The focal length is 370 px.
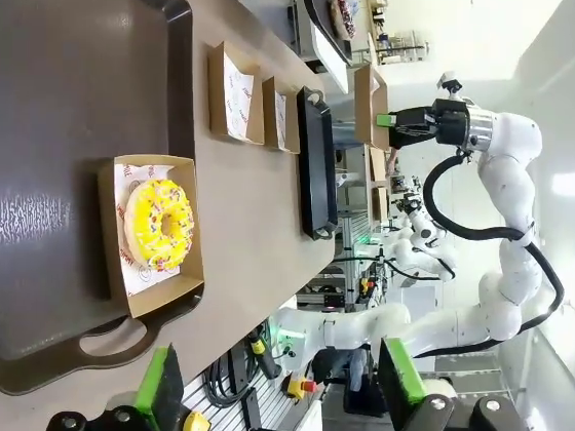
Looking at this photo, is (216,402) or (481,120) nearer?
(481,120)

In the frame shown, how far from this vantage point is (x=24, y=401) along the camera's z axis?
8.43 inches

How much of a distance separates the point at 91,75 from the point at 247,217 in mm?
363

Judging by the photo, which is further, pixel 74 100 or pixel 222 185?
pixel 222 185

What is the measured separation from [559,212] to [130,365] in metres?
2.972

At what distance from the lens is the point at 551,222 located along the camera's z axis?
2.441 m

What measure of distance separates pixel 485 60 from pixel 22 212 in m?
3.870

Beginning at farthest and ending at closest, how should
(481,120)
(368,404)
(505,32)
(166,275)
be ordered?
(505,32) → (368,404) → (481,120) → (166,275)

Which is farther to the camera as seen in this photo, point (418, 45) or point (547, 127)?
point (418, 45)

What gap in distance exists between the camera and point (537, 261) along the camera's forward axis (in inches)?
23.28

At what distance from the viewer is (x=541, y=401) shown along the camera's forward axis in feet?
7.627

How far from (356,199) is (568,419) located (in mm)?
2279

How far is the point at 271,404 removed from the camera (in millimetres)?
1015

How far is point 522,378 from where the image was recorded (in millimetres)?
2865

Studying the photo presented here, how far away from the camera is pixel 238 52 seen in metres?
0.559

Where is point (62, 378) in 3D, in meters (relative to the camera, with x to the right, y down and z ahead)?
(-0.176, 0.125, 0.233)

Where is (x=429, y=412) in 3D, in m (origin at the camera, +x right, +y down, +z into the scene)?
(0.038, 0.052, 0.084)

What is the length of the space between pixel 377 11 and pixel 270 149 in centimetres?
368.1

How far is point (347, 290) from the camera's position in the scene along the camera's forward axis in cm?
245.4

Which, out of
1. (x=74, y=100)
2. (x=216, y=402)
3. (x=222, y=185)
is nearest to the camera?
(x=74, y=100)

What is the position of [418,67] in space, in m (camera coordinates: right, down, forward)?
(1.305, -1.496, 3.378)

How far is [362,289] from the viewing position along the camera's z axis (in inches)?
101.75

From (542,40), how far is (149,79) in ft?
9.789
